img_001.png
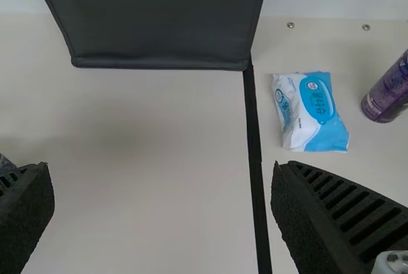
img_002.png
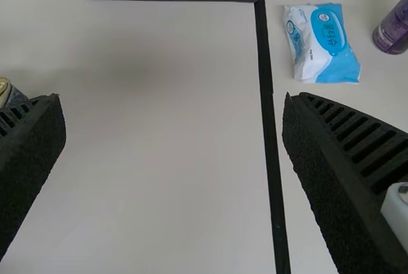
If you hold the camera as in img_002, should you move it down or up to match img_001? Up
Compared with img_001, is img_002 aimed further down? Yes
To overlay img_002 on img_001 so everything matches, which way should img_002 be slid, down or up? Down
